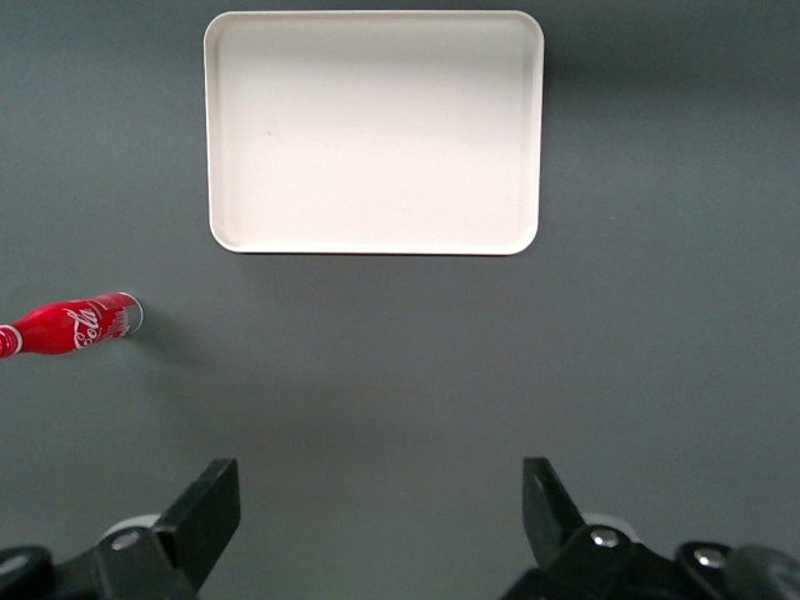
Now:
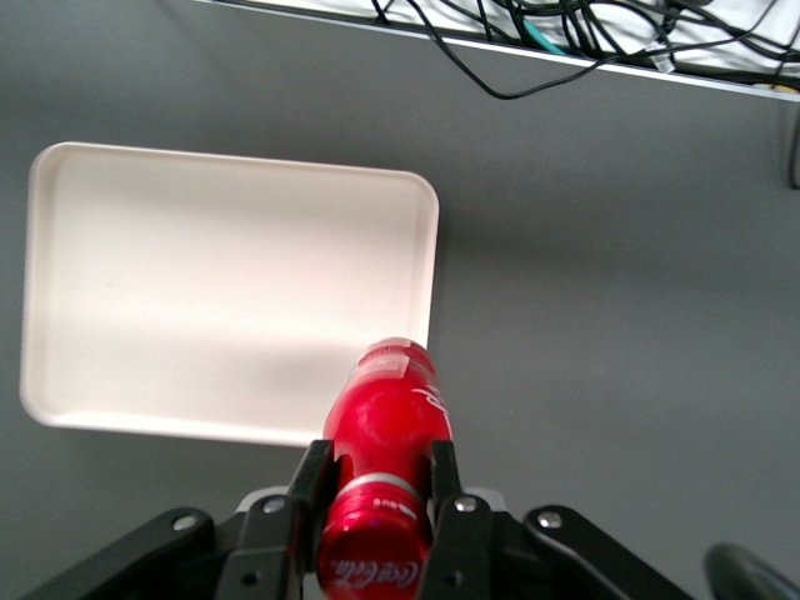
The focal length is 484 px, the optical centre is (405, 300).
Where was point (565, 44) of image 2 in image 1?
out of view
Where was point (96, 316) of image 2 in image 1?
[261, 161]
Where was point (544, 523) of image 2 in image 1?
on the gripper
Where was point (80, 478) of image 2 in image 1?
[257, 297]
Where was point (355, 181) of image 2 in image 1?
[470, 25]
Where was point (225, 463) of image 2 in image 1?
[373, 277]
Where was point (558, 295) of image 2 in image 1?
[651, 112]
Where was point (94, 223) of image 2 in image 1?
[253, 81]
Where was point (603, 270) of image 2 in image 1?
[691, 86]
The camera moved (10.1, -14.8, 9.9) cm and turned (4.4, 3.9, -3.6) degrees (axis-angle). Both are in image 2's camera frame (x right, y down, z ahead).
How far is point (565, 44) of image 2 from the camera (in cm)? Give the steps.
Match in image 1: out of view, so can't triangulate
Estimated depth: about 46.2 cm
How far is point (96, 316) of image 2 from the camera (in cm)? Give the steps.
Match in image 1: (261, 161)
Lens distortion: small
With the camera's turn undone = (261, 161) rotated by (-4.4, -3.9, 3.6) degrees = (236, 188)
Parallax in x = 236 - 96 = 140 px
Pixels from centre = 236 - 405 = -169 px
Depth = (focal length * move right - pixels from centre * move ahead) / parallax = (484 * 10.1 - (-169) * 9.9) / 140 = (4888.4 - (-1673.1)) / 140 = 6561.5 / 140 = 46.9 cm
